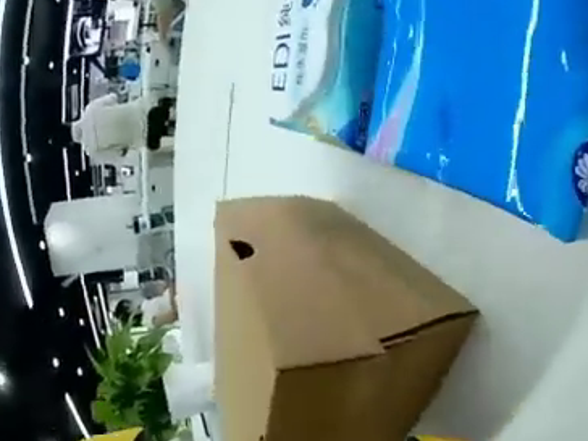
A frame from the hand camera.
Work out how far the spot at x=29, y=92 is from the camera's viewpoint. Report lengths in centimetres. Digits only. 386.7
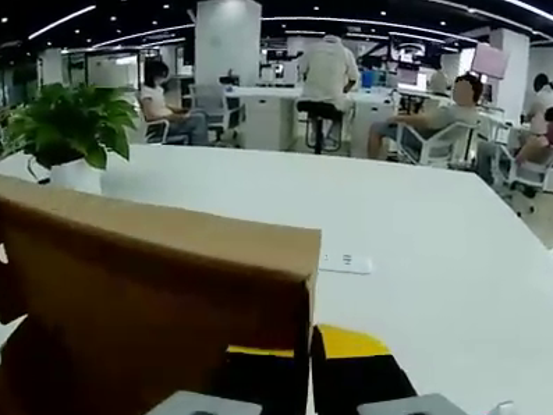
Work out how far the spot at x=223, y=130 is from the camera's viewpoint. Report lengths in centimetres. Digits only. 320.0
